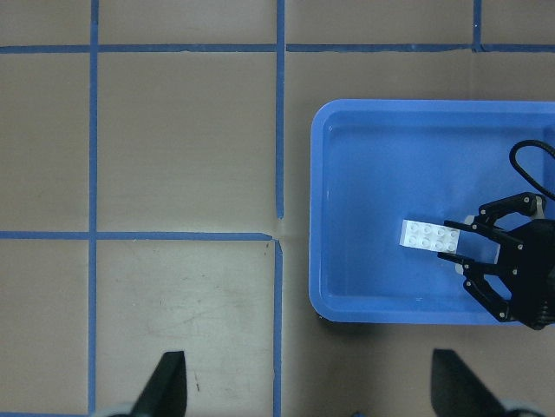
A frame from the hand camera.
Query: So is the tray at (364, 174) left of the fingers, or right of them?
Result: right
Query: Along the gripper frame's vertical axis, how far is the tray at (364, 174) from where the gripper points?
Result: up by 2.5 inches
Query: Give me the depth of the tray at (364, 174).
Result: roughly 20.0 inches
